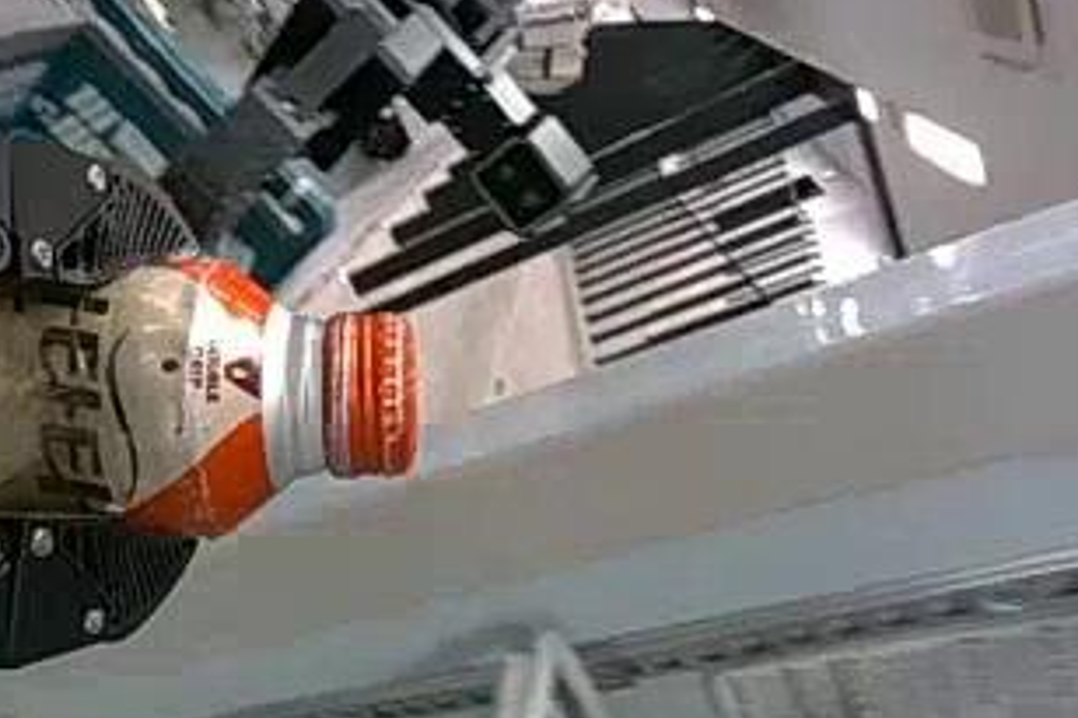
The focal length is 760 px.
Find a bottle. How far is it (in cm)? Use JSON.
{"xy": [145, 397], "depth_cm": 12.8}
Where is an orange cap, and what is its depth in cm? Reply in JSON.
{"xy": [372, 369], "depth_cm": 13.8}
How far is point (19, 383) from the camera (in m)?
0.132
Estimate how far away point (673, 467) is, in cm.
21.9
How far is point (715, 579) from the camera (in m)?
0.235
